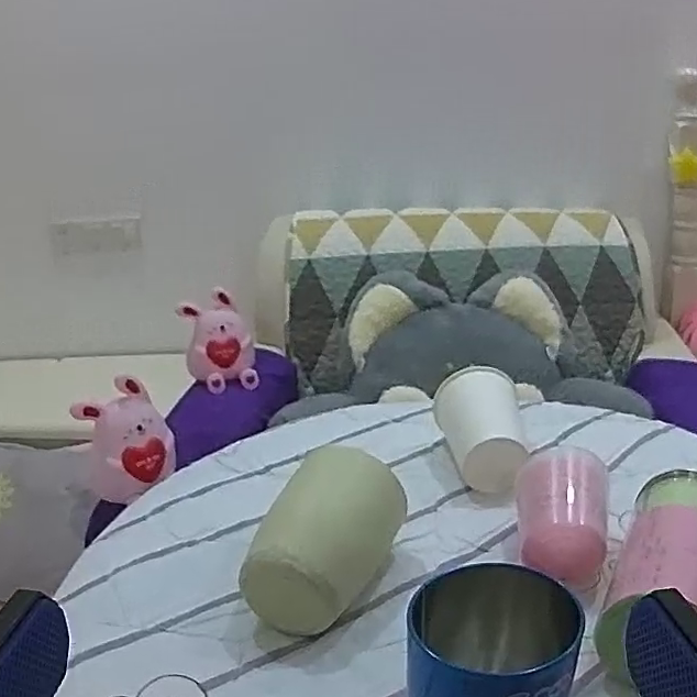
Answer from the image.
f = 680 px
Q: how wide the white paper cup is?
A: Approximately 0.058 m.
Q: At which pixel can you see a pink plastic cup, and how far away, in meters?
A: (564, 519), 0.375 m
